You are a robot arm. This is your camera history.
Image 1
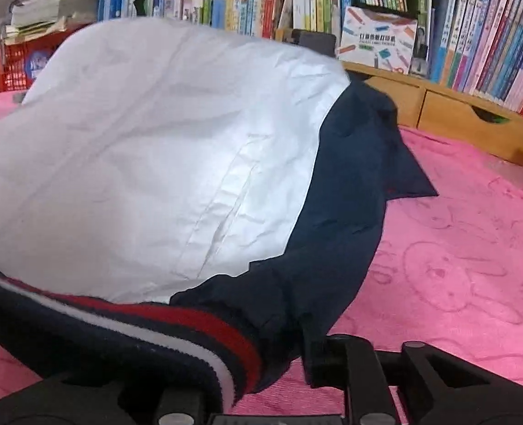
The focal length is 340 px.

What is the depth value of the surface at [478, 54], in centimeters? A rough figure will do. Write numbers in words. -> Forty-four centimetres
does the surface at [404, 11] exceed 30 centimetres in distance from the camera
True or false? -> True
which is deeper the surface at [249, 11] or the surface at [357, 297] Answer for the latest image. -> The surface at [249, 11]
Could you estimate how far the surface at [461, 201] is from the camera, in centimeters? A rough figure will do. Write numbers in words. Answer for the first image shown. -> Thirty-three centimetres
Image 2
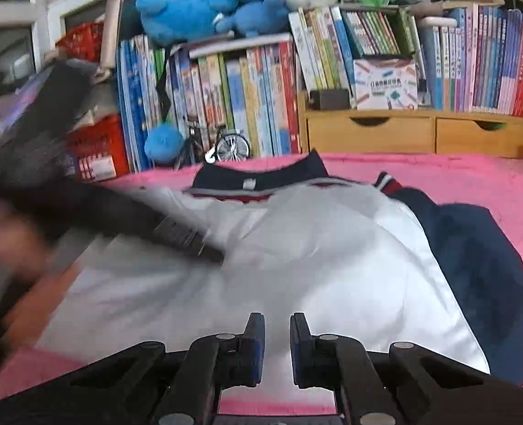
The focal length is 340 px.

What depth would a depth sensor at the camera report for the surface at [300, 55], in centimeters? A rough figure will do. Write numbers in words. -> Sixty-three centimetres
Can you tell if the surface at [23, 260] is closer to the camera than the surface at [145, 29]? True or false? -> True
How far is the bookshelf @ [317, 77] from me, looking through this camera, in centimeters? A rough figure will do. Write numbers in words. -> Sixty-four centimetres
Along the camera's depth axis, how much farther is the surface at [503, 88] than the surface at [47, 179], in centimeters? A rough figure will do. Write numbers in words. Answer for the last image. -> Forty centimetres
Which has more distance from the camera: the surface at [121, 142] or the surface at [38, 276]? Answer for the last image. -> The surface at [121, 142]
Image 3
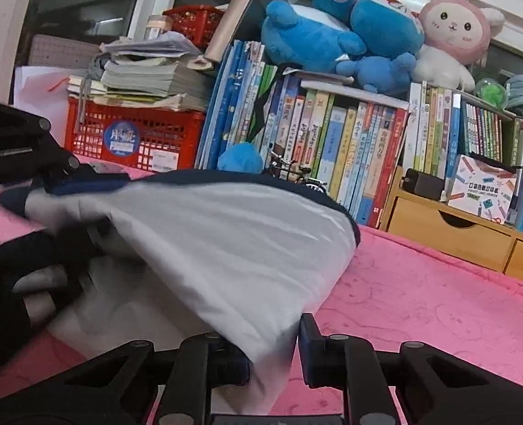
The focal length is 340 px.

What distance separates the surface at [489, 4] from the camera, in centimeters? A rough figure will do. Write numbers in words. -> Fifty-four centimetres
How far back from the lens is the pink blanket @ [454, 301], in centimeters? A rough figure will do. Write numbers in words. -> Thirty-seven centimetres
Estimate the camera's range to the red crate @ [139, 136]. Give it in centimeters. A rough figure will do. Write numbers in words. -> Sixty-six centimetres
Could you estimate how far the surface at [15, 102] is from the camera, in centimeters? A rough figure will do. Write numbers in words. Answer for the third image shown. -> Fifty-six centimetres
